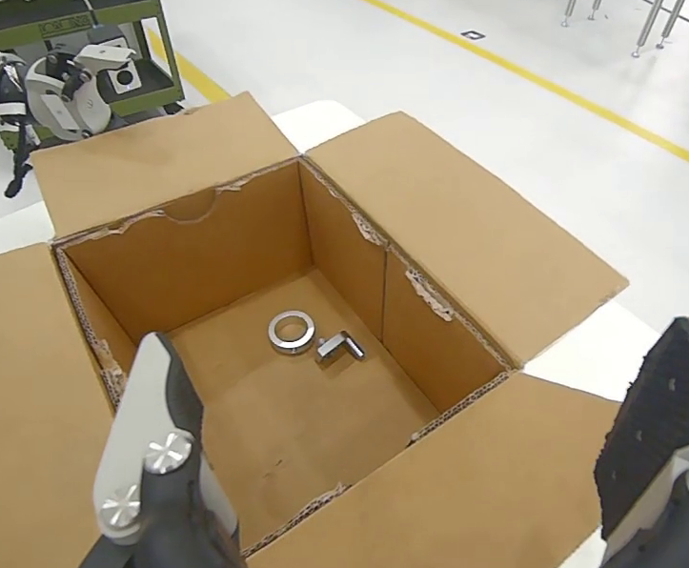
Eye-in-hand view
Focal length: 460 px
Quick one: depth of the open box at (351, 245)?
I'd say 44.3 cm.

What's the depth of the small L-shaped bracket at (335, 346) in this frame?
The small L-shaped bracket at (335, 346) sits about 47.4 cm away.

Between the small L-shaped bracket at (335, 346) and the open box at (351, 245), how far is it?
Best guess: 10.6 cm.

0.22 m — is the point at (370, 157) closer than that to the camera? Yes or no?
no

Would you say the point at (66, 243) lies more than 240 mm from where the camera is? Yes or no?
yes

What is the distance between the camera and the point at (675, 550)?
Somewhere near 5.5 cm.

